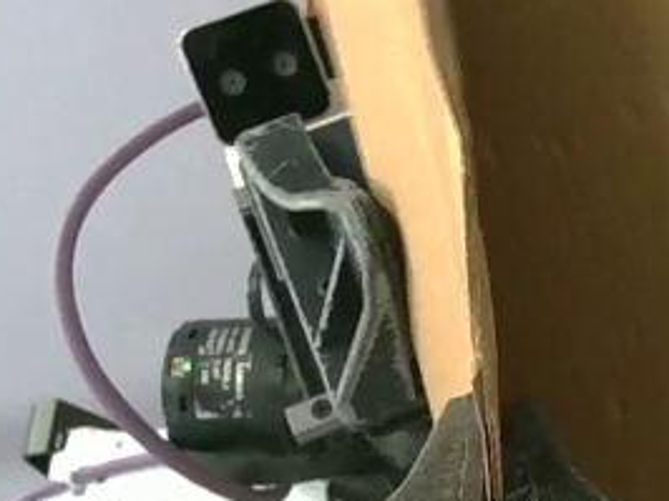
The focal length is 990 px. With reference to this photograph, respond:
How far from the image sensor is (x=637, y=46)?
195 millimetres

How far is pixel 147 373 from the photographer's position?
0.924 meters

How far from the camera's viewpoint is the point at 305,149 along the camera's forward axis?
0.297 meters

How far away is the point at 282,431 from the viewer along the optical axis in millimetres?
362

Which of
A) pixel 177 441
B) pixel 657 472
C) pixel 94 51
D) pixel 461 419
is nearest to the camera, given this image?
pixel 461 419

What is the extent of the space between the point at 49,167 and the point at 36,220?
44 mm

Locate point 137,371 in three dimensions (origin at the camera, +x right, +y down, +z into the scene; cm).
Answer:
(-17.3, 10.9, 92.1)

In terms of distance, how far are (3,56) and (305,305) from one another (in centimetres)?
57.4

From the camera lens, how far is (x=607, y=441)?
0.189m

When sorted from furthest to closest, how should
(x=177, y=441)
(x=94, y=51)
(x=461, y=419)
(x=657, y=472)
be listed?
(x=94, y=51) > (x=177, y=441) > (x=657, y=472) > (x=461, y=419)

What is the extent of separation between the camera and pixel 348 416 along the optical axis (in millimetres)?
271

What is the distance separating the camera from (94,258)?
872mm

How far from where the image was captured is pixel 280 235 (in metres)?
0.297

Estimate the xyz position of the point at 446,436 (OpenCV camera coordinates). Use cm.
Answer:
(1.3, 2.2, 11.5)

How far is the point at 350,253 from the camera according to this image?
27.2 centimetres

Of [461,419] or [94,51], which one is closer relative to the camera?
[461,419]

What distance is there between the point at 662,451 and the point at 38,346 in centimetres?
74.3

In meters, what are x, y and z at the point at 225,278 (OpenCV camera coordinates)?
(-0.094, 0.025, 0.911)

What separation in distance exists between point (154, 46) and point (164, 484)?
42.9cm

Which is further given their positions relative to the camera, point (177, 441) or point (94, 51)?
point (94, 51)

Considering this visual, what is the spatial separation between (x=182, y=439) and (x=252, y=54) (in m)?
0.143

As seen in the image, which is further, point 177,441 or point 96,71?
point 96,71

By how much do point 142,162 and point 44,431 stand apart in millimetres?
360
